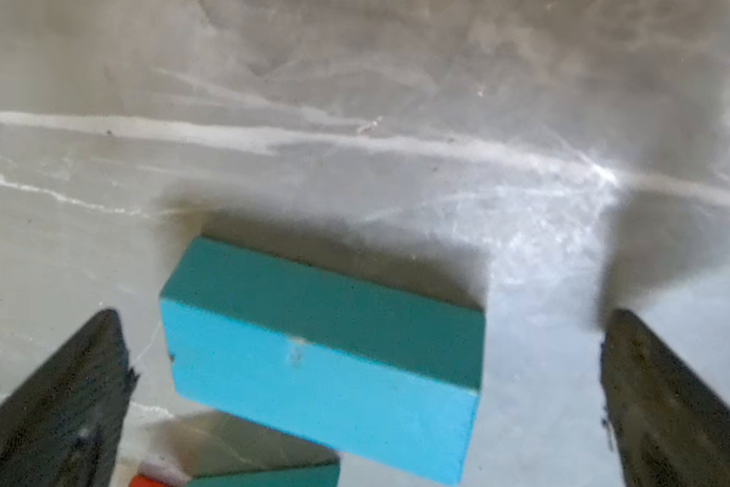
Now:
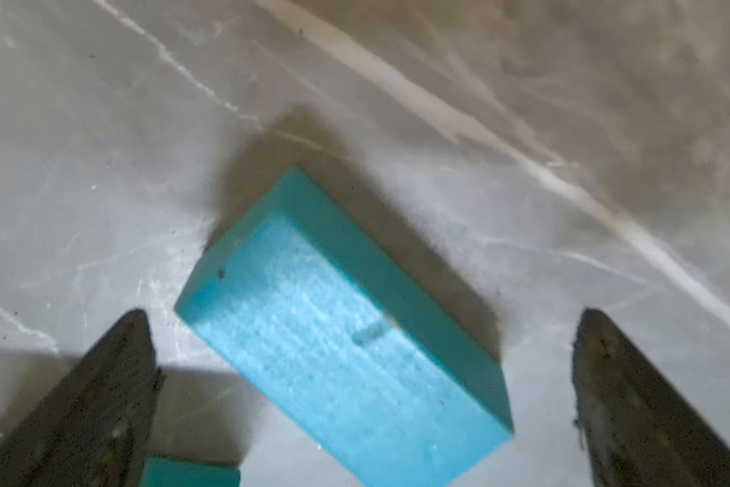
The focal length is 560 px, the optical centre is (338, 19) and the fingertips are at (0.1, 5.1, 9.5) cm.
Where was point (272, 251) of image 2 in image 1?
[186, 327]
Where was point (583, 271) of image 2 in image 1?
[468, 208]
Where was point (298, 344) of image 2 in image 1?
[258, 385]
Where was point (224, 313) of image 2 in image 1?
[198, 383]
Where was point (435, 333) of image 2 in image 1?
[357, 327]
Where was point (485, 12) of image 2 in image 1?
[201, 35]
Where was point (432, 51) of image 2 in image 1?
[196, 93]
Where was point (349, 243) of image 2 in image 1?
[254, 279]
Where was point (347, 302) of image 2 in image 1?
[263, 340]
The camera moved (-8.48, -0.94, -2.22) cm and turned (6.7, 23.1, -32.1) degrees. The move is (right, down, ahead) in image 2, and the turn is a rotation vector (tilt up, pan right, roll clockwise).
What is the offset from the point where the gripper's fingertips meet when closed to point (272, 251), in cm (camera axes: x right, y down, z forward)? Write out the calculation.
Same point in image 1: (186, 327)
Lens distortion: small
Without the rotation = (186, 327) rotated by (-6.7, -23.1, 32.1) degrees = (-364, 271)
Parallax in x = -364 − 272 = -636 px
Pixels from centre = -364 − 338 = -702 px
Depth = (focal length × move right − pixels from centre × move ahead) / parallax = (560 × (-8.48) − (-702) × (-2.22)) / (-636) = (-4748.8 − 1558.44) / (-636) = -6307.24 / (-636) = 9.9 cm
Right of the camera ≈ -1.2 cm
Down from the camera ≈ 3.8 cm
From the fingertips = (right, down, depth) − fingertips = (-1.2, 3.8, 9.9) − (0.1, 5.1, 9.5) = (-1.3, -1.3, 0.4) cm
If I closed now, would that point be between the fingertips? maybe
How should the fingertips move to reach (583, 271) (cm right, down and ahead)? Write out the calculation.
Same point in image 1: (468, 208)
Lens distortion: small
Without the rotation = (468, 208) rotated by (-6.7, -23.1, 32.1) degrees = (101, 267)
Parallax in x = 101 − 583 = -482 px
Pixels from centre = 101 − 338 = -237 px
Depth = (focal length × move right − pixels from centre × move ahead) / parallax = (560 × (-8.48) − (-237) × (-2.22)) / (-482) = (-4748.8 − 526.14) / (-482) = -5274.94 / (-482) = 10.9 cm
Right of the camera ≈ 4.8 cm
Down from the camera ≈ 4.6 cm
From the fingertips = (right, down, depth) − fingertips = (4.8, 4.6, 10.9) − (0.1, 5.1, 9.5) = (4.7, -0.5, 1.4) cm
If I closed now, would that point be between the fingertips? no
